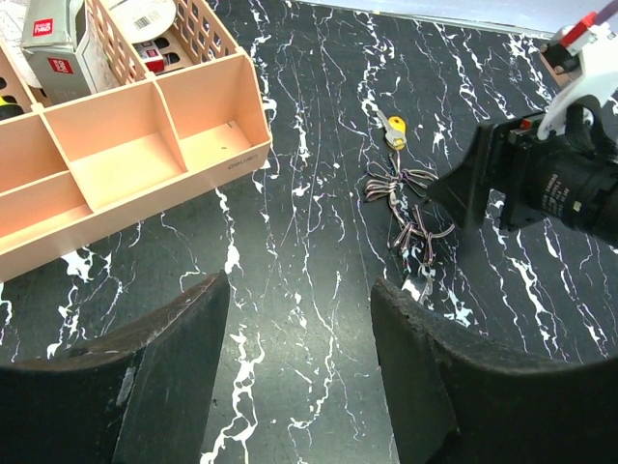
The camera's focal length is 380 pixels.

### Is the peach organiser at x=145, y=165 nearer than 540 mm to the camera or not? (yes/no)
yes

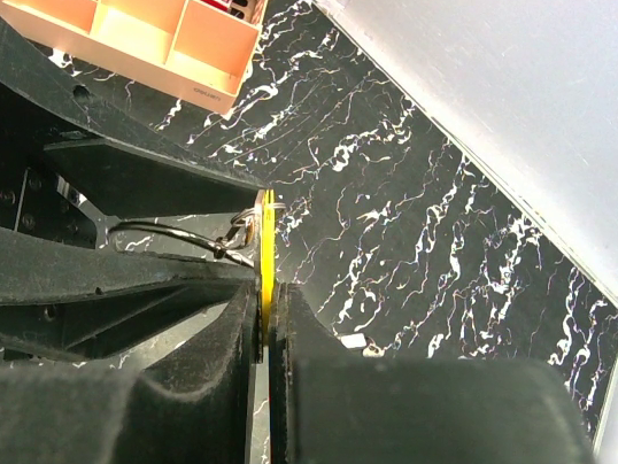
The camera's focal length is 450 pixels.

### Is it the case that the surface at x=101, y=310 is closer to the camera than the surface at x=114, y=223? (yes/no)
yes

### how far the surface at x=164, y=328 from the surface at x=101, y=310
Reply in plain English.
Somewhere around 29 mm.

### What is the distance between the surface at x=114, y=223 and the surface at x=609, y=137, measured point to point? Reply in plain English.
approx 637 mm

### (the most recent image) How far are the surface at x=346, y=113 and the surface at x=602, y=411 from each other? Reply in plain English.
That's roughly 574 mm.

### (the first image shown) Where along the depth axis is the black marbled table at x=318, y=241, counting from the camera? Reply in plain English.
Its depth is about 367 mm.

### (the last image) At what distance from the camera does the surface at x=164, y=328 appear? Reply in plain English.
Roughly 180 mm.

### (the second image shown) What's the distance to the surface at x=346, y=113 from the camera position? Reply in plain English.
Close to 634 mm.

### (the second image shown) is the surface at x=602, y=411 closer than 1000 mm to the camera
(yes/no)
yes

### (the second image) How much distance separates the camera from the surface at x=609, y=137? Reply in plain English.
Approximately 620 mm.

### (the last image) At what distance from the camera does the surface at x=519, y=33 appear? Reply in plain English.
Approximately 592 mm.

